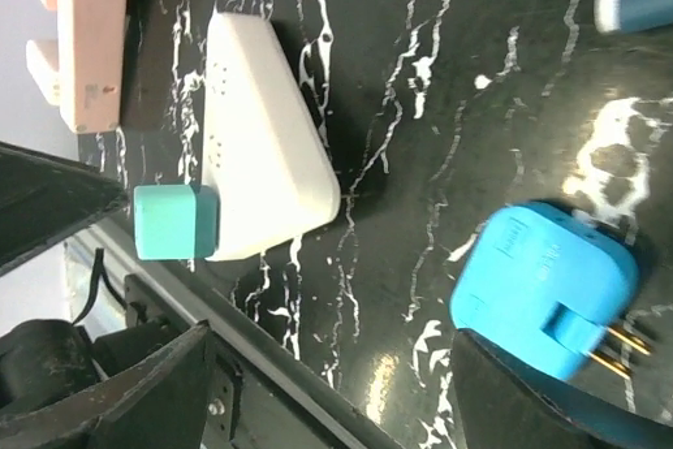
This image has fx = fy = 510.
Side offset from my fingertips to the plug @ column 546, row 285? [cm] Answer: 8.0 cm to the right
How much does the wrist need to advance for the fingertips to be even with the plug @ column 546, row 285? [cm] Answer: 3.8 cm
